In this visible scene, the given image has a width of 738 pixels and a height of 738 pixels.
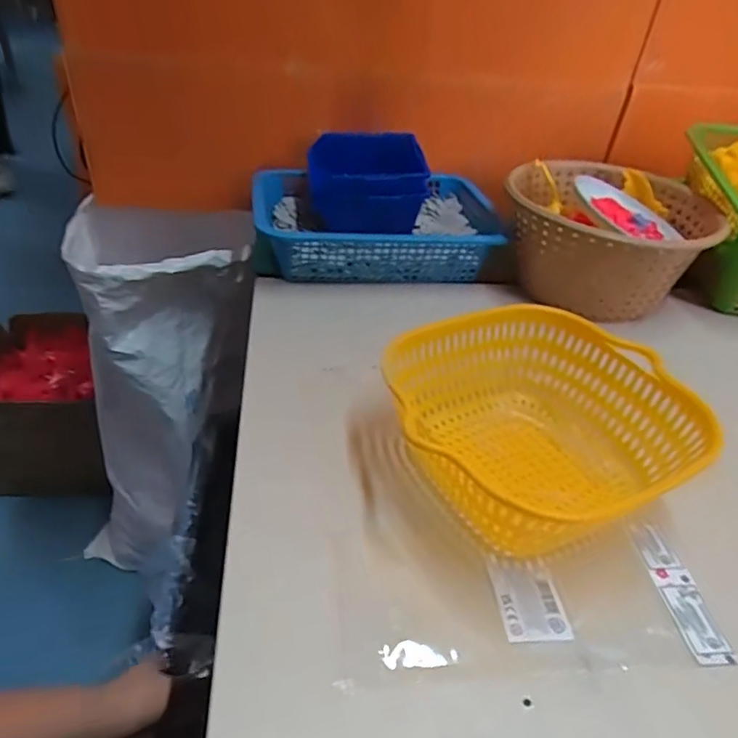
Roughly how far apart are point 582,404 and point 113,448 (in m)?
0.755

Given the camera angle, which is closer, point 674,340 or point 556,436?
point 556,436

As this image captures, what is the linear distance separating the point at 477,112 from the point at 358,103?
27.0 cm

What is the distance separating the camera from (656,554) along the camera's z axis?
38.8 cm

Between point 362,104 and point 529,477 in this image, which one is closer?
point 529,477

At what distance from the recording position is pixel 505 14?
0.801m

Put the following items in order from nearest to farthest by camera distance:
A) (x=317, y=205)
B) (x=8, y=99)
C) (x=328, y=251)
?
1. (x=328, y=251)
2. (x=317, y=205)
3. (x=8, y=99)

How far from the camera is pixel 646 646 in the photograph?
1.108ft

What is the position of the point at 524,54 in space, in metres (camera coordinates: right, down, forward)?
(0.244, -0.492, 0.900)

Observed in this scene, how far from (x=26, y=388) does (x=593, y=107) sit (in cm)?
123.7

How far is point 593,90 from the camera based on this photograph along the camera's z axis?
1.045m

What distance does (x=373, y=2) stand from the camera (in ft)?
1.832

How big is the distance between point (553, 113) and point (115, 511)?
3.616ft

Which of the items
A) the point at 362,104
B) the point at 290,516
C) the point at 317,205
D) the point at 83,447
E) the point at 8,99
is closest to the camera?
the point at 290,516

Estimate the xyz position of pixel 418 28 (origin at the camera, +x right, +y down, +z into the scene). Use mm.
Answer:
(59, -403, 681)

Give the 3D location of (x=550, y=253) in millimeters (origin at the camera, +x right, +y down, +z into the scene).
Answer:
(192, -122, 607)

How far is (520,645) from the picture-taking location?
0.335 meters

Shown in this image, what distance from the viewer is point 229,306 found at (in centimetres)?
83.8

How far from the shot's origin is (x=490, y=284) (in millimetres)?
685

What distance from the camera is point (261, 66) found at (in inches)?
24.47

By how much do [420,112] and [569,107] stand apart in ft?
1.152

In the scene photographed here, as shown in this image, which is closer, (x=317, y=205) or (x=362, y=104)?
(x=317, y=205)

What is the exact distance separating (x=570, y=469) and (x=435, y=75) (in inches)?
24.30
